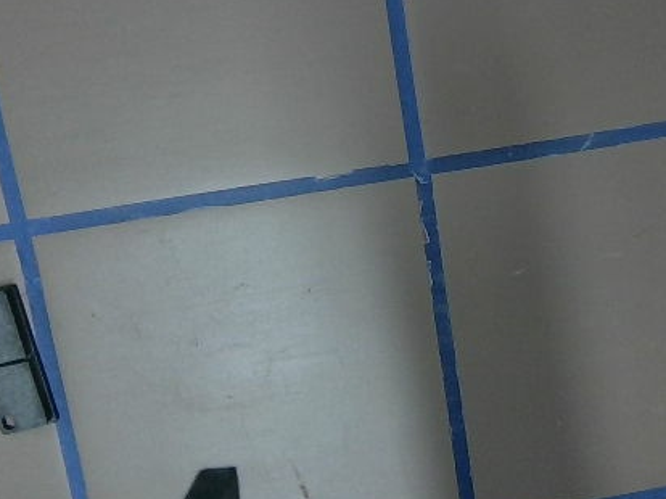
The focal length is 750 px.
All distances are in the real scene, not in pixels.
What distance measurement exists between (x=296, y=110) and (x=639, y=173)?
21.3 cm

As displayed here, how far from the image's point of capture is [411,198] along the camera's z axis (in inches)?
17.75

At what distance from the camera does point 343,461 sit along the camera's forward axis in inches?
19.11

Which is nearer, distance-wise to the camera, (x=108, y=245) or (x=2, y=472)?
(x=108, y=245)

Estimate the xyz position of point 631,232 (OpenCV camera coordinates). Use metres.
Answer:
(0.186, -0.010, 0.451)

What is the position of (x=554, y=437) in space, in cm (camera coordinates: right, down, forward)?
(14.3, 12.2, 47.9)

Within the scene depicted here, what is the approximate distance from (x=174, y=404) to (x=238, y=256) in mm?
103

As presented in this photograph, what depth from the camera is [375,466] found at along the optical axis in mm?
486

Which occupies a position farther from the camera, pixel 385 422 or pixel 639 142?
pixel 385 422

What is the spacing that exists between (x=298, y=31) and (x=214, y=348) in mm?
199

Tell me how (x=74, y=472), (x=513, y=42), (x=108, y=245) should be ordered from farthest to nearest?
(x=74, y=472) > (x=108, y=245) > (x=513, y=42)

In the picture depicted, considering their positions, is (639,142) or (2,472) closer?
(639,142)

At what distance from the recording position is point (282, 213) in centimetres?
45.5

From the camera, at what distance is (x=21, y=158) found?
1.487 ft

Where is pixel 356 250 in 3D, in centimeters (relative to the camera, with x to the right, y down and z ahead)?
(1.4, 0.0, 45.8)

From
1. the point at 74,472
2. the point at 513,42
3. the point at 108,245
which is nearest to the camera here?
the point at 513,42

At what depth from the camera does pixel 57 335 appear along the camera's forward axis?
47.4cm

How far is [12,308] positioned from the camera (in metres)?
0.462

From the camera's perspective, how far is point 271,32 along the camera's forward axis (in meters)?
0.434

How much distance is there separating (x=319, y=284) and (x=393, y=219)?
0.060 m

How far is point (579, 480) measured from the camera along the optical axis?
1.590ft

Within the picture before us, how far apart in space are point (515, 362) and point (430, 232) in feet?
0.332

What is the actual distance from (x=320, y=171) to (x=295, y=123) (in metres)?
0.032
